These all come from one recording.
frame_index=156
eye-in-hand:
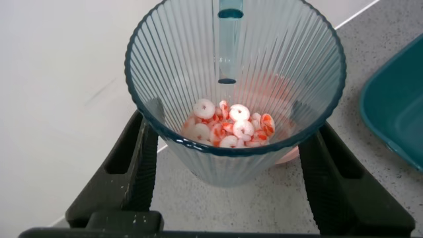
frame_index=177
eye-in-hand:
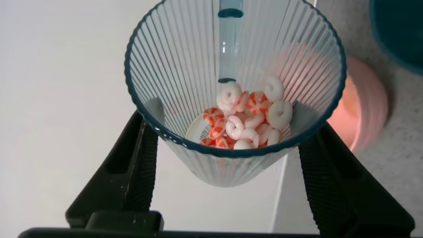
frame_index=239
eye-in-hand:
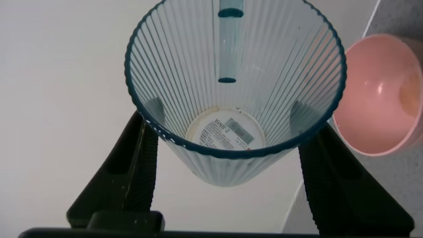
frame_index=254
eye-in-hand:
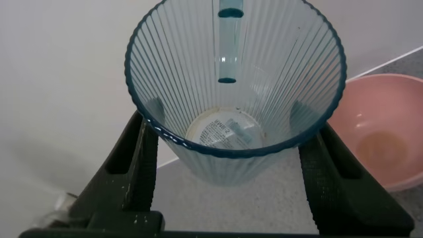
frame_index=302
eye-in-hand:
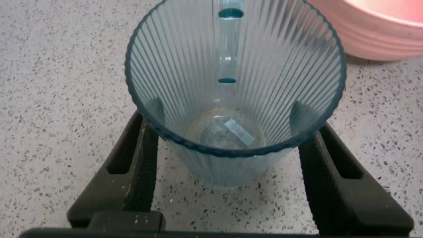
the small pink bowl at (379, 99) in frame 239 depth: 30.8 centimetres
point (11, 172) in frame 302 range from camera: 19.7 centimetres
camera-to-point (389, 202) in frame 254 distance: 6.7 centimetres
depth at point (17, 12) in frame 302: 30.0 centimetres
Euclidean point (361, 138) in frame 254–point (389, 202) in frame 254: 28.2 centimetres
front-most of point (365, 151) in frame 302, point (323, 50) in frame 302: point (323, 50) in frame 302
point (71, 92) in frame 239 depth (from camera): 41.3 centimetres
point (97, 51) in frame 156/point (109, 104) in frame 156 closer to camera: point (97, 51) in frame 156
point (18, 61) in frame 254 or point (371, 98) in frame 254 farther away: point (18, 61) in frame 254
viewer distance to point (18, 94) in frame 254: 40.9 centimetres
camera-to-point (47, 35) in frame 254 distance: 33.2 centimetres
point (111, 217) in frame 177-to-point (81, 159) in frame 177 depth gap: 45.3 centimetres
